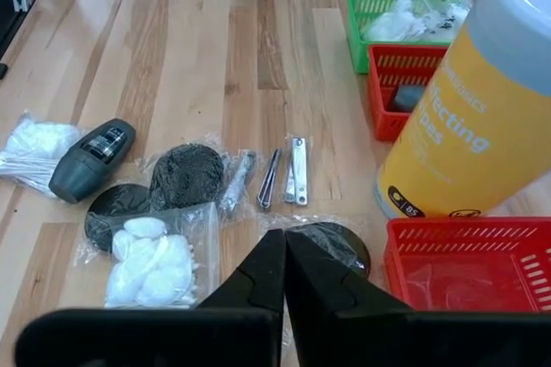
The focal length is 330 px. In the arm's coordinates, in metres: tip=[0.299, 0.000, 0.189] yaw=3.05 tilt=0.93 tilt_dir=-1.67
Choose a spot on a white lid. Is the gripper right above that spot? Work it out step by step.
White lid: pixel (538, 41)
Where the gripper would land: (265, 336)
Offset right in the image ≈ 0.127 m
Offset up in the image ≈ 0.101 m
Image right, in the arm's axes = (cos(yaw), sin(yaw)) = (cos(3.05), sin(3.05)) = (-0.996, 0.091)
Image up, in the arm's axes = (-sin(yaw), cos(yaw)) = (-0.091, -0.996)
Move = offset right × image right + offset up × image up = 0.127 × (-0.996, 0.091) + 0.101 × (-0.091, -0.996) = (-0.136, -0.089) m
Goal = tip + move = (0.299, 0.000) + (-0.136, -0.089) = (0.163, -0.089) m
Length of the move = √((-0.136)² + (-0.089)²) = 0.163 m
Lined up (within 0.02 m)? 0.163 ≥ 0.02, so no
